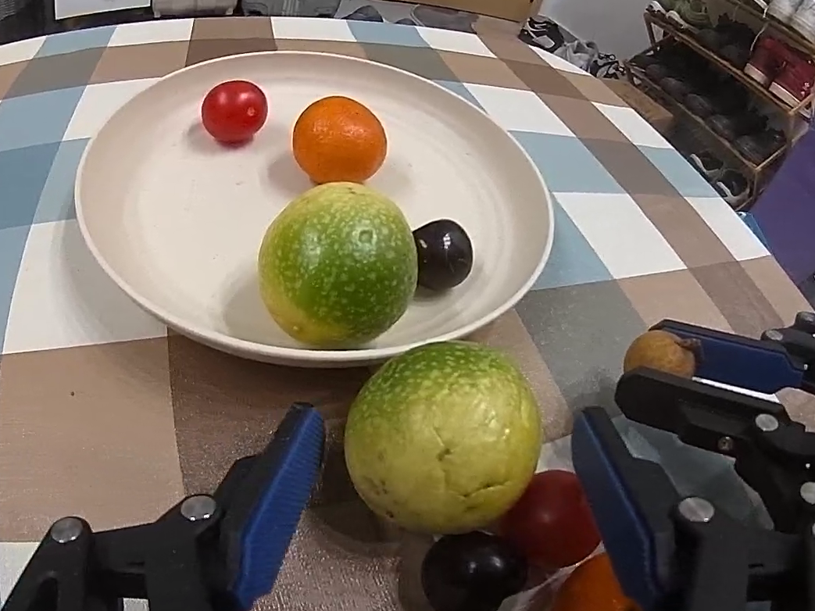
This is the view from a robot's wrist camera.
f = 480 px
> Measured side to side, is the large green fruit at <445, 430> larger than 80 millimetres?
no
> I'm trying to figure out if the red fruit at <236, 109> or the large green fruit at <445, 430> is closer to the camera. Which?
large green fruit
